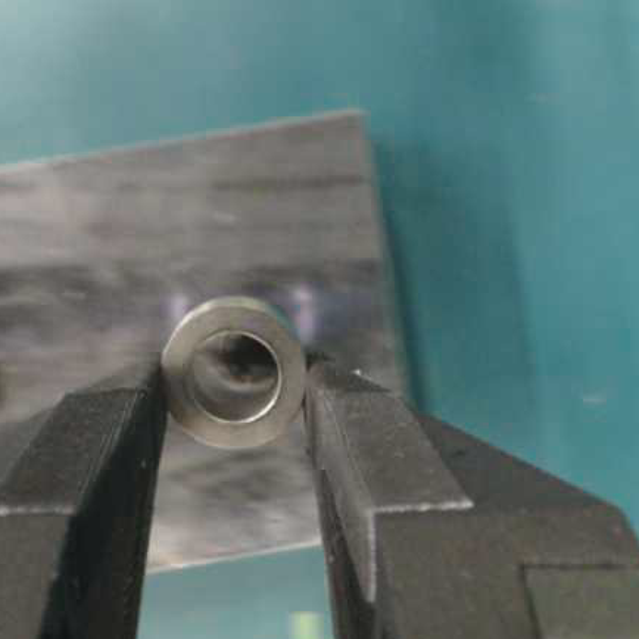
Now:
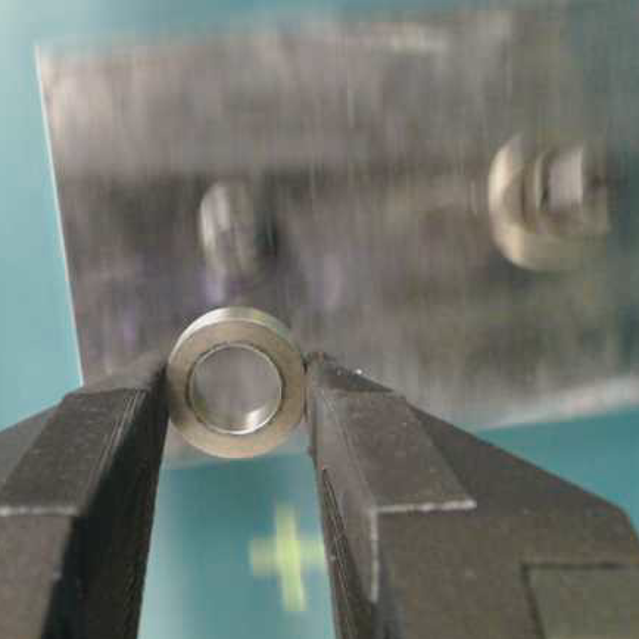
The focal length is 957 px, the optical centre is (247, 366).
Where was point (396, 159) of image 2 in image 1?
[108, 292]
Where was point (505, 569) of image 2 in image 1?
on the gripper
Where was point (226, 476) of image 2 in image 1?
out of view
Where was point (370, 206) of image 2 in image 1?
[84, 342]
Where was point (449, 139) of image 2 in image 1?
[163, 268]
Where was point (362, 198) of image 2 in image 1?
[75, 333]
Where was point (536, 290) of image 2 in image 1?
hidden
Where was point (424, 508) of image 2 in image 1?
on the gripper
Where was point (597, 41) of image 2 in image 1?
[309, 162]
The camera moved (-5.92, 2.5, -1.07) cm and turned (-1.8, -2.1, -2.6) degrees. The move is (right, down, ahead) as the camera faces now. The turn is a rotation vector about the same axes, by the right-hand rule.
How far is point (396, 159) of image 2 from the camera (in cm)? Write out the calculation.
In image 1: (108, 292)
Lens distortion: small
Without the rotation = (108, 292) rotated by (1.8, 2.1, 2.6) degrees = (147, 257)
Disparity in x = 147 - 396 = -249 px
Pixels from centre = 147 - 247 = -100 px
Depth = (focal length * move right - pixels from centre * move ahead) / disparity = (957 * (-5.92) - (-100) * (-1.07)) / (-249) = (-5665.44 - 107) / (-249) = -5772.44 / (-249) = 23.2 cm
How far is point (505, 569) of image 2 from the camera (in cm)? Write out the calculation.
In image 1: it moves with the camera, so can't triangulate
Depth by eye ~ 8.0 cm
